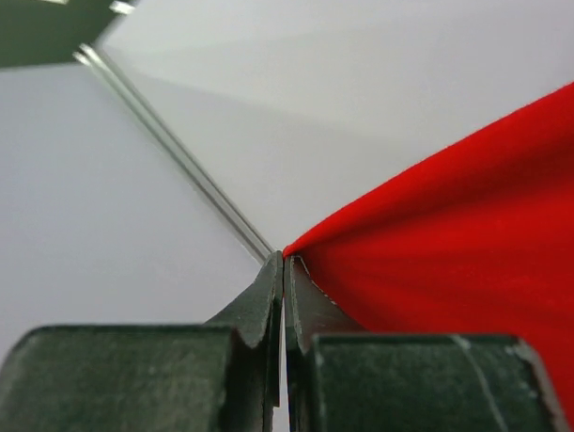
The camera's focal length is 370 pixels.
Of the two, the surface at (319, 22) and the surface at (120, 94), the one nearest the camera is the surface at (319, 22).
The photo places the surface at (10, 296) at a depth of thirty-eight centimetres.
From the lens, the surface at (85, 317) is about forty-two centimetres away.
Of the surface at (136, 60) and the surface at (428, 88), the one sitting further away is the surface at (136, 60).
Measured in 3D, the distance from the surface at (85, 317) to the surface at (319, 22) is forty-five centimetres.
